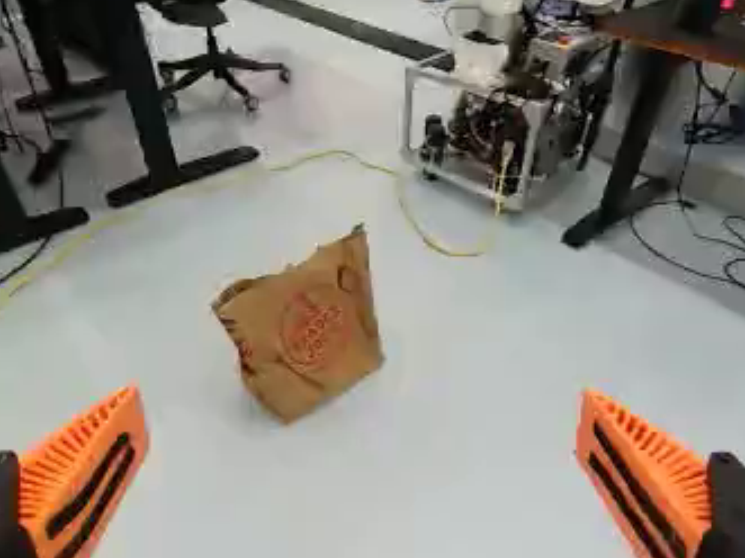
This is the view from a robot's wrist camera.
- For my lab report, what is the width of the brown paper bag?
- 0.33 m.
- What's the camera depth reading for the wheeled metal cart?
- 1.78 m.
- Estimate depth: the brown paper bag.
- 1.16 m.
